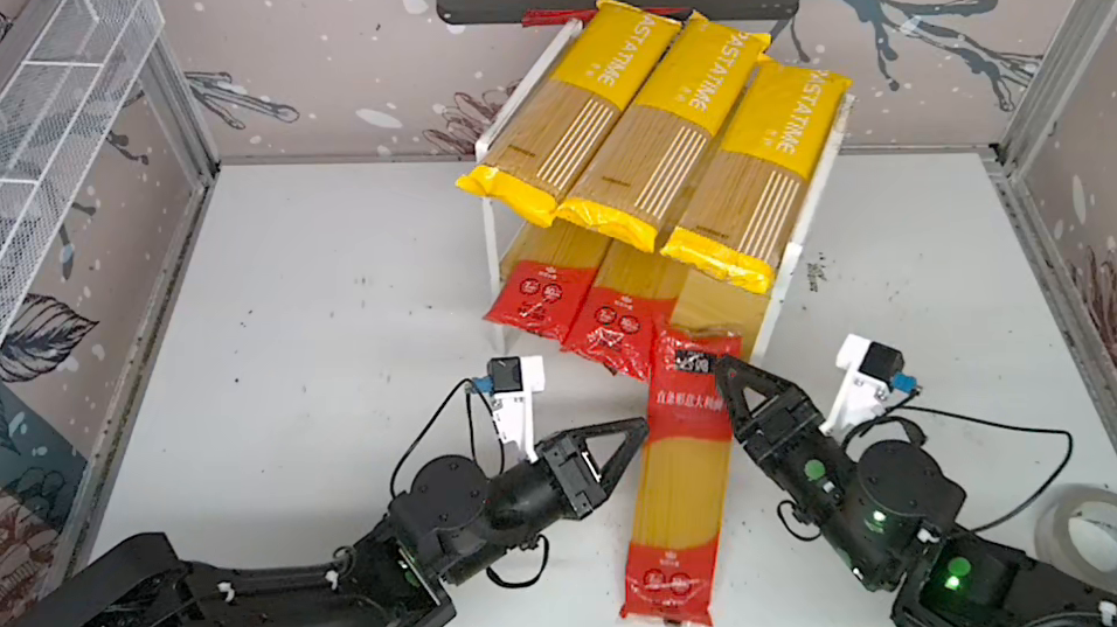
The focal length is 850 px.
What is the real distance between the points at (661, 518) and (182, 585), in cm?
46.7
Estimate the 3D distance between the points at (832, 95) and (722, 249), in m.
0.22
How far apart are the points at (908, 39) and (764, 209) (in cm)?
58.6
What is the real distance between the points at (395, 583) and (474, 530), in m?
0.08
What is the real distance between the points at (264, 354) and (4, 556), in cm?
32.2
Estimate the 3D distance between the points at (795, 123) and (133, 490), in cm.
79.6
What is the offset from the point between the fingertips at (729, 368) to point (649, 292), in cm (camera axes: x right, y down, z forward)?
-6.2, -6.0, 10.3
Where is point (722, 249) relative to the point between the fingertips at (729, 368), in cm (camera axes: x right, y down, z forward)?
-2.2, -10.9, -8.6
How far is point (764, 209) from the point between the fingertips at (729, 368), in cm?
15.4
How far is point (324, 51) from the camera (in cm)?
113.8
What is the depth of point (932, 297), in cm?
108.5
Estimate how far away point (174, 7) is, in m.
1.07
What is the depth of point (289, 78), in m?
1.18
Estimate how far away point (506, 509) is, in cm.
68.0
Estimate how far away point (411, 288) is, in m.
1.10
